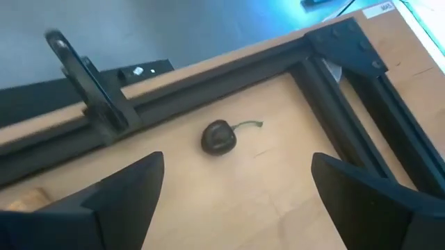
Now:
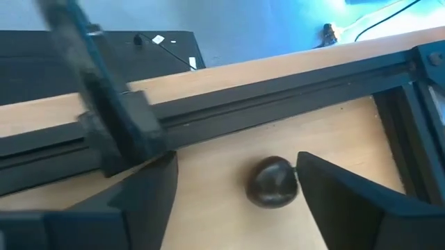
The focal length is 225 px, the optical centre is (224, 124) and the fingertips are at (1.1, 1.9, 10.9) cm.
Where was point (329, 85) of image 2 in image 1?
[249, 68]
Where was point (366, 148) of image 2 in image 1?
[291, 108]
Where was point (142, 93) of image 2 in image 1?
[122, 93]
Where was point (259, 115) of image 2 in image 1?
[202, 95]
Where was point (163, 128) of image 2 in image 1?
[138, 113]
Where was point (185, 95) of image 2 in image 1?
[149, 90]
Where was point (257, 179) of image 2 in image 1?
[206, 135]
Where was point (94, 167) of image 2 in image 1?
[99, 143]
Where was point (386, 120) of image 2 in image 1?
[302, 87]
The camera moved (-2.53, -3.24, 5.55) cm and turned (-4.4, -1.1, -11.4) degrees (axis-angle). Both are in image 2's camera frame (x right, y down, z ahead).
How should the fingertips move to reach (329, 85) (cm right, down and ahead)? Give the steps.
In image 1: (249, 68)
Lens distortion: small
With the camera's turn undone = (249, 68) rotated by (4.4, 1.1, 11.4) degrees = (267, 56)
Shift in x = 267 - 329 = -62 px
Pixels from centre = 267 - 224 = 43 px
Depth = (focal length * move right - pixels from centre * move ahead) / shift = (225 * (-2.53) - 43 * 5.55) / (-62) = (-569.25 - 238.65) / (-62) = -807.9 / (-62) = 13.0 cm
Right of the camera = (x - centre x) * depth / focal length = (329 - 224) * 13.0 / 225 = 6.1 cm
Down from the camera = (y - centre y) * depth / focal length = (85 - 124) * 13.0 / 225 = -2.3 cm
Offset = (right, down, depth) - fingertips = (6.1, -2.3, 13.0) - (1.1, 1.9, 10.9) = (5.0, -4.2, 2.1) cm
Would closing now pinch that exact spot? no
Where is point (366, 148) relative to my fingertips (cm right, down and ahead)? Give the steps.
In image 1: (291, 108)
Lens distortion: small
With the camera's turn undone = (291, 108) rotated by (4.4, 1.1, 11.4) degrees = (300, 105)
Shift in x = 300 - 366 = -66 px
Pixels from centre = 300 - 224 = 76 px
Depth = (focal length * move right - pixels from centre * move ahead) / shift = (225 * (-2.53) - 76 * 5.55) / (-66) = (-569.25 - 421.8) / (-66) = -991.05 / (-66) = 15.0 cm
Right of the camera = (x - centre x) * depth / focal length = (366 - 224) * 15.0 / 225 = 9.5 cm
Down from the camera = (y - centre y) * depth / focal length = (148 - 124) * 15.0 / 225 = 1.6 cm
Offset = (right, down, depth) - fingertips = (9.5, 1.6, 15.0) - (1.1, 1.9, 10.9) = (8.4, -0.3, 4.1) cm
Would closing now pinch that exact spot? no
